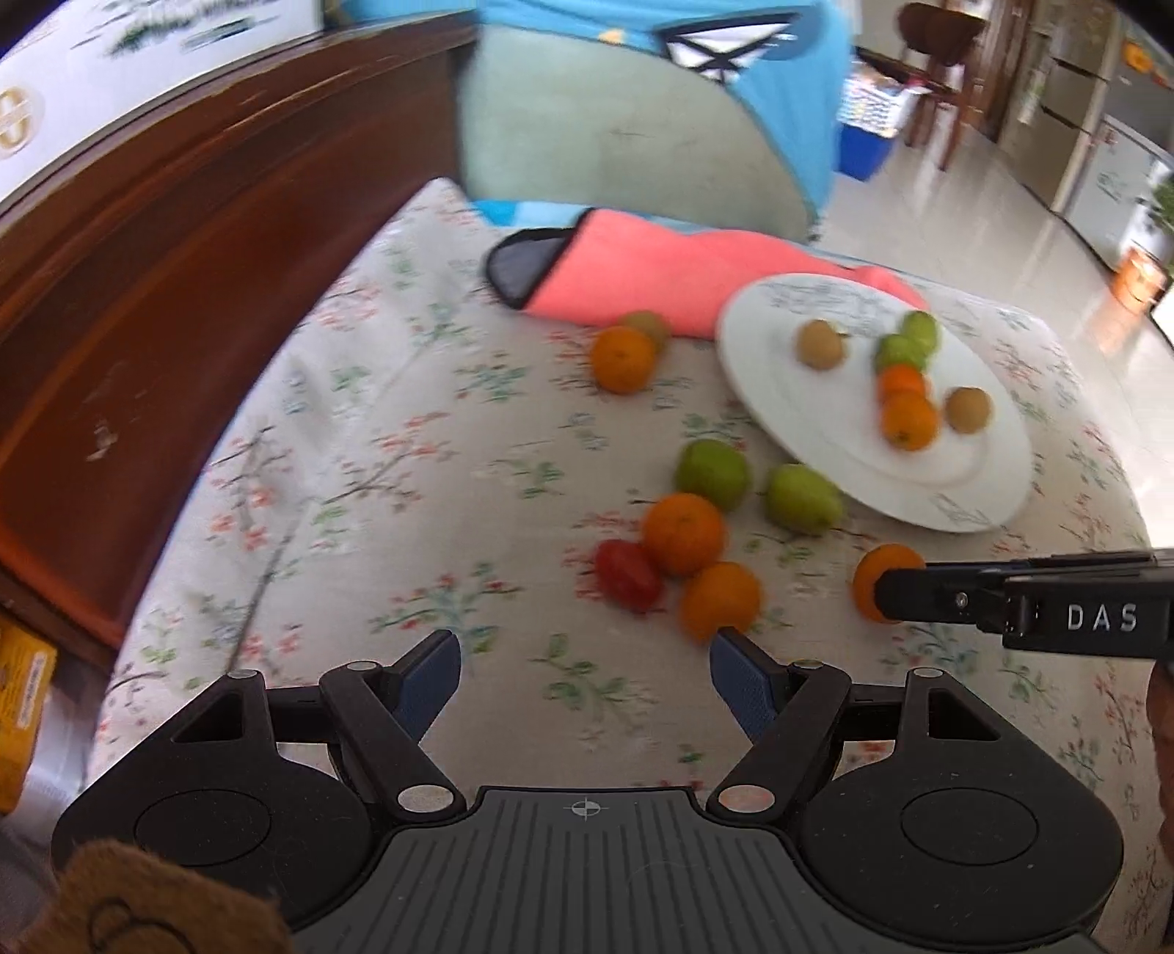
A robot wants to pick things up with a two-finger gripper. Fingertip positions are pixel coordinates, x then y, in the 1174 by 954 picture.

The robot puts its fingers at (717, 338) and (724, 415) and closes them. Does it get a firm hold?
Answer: No

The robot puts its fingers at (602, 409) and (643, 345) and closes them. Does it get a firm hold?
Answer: Yes

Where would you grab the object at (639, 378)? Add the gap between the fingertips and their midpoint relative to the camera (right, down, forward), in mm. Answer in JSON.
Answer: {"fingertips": [[577, 357], [667, 391]], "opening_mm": 51, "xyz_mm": [17, -68, 273]}

